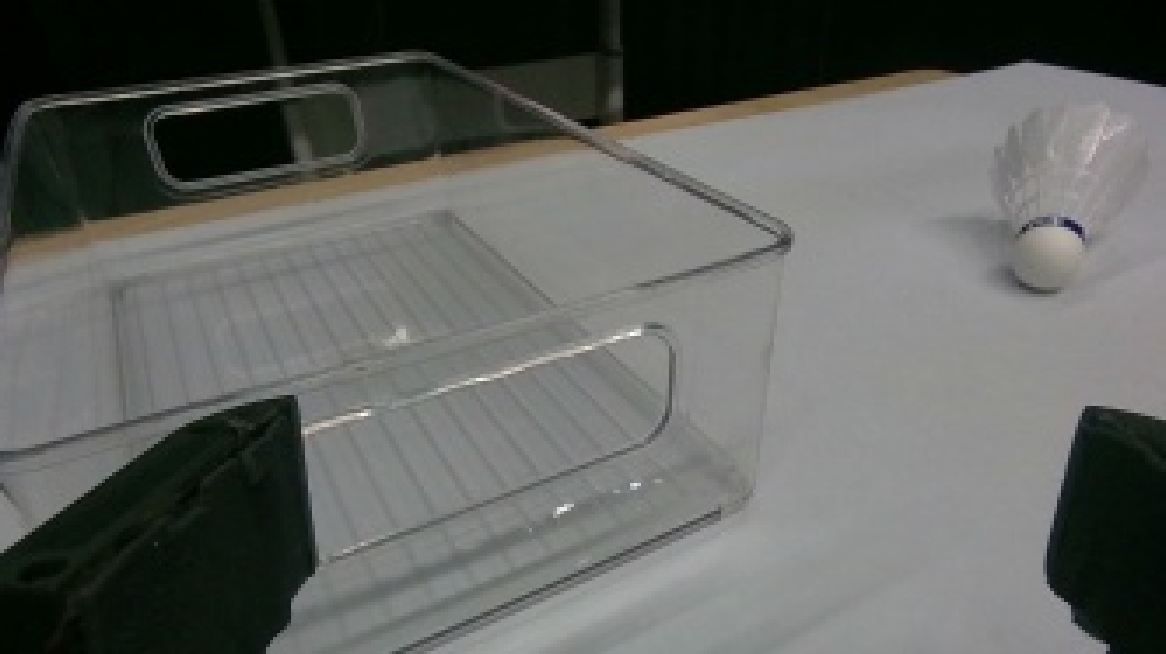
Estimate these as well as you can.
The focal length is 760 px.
(1) nearer the camera? the white plastic shuttlecock or the box
Format: JSON
Solution: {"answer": "white plastic shuttlecock"}
(2) need width of the white plastic shuttlecock
(in millimeters) Format: JSON
Solution: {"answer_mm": 54}
(3) Work out how far the white plastic shuttlecock at column 1069, row 166 is from the box at column 344, row 236. (in millimeters) Format: JSON
Solution: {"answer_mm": 319}
